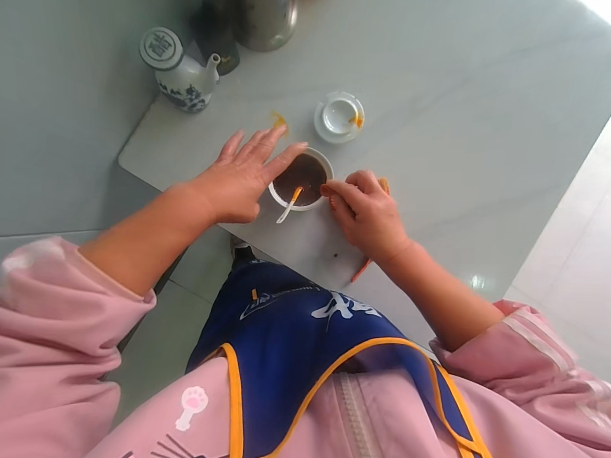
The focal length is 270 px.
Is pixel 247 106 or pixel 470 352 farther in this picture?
pixel 247 106

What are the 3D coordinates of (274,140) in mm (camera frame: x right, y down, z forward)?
(-40, -114, 345)

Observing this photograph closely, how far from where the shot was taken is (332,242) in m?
0.474

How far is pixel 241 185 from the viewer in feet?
0.975

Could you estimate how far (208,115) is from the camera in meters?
0.428

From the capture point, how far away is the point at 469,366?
0.896 feet

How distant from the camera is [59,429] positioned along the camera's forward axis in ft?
0.582

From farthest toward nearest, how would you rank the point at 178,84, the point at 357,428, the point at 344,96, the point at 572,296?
the point at 572,296
the point at 344,96
the point at 178,84
the point at 357,428

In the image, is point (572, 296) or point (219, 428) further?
point (572, 296)

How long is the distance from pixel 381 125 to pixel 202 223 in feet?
1.204

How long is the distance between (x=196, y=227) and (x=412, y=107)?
41.9 cm

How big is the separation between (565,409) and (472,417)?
99 millimetres

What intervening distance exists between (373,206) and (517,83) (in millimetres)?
396

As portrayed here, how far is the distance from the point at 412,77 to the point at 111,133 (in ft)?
1.650

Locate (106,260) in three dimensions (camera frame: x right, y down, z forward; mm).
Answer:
(-167, 26, 225)

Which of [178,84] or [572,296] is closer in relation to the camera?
[178,84]

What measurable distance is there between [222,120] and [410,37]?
0.343 meters

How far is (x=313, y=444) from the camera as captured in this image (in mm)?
170

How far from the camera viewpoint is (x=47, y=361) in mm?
175

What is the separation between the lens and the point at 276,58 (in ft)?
1.512

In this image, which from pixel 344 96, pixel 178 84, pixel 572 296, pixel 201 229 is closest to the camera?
pixel 201 229

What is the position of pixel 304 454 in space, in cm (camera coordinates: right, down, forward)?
(0.0, 13.9, 16.5)

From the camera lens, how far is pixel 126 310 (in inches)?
8.34
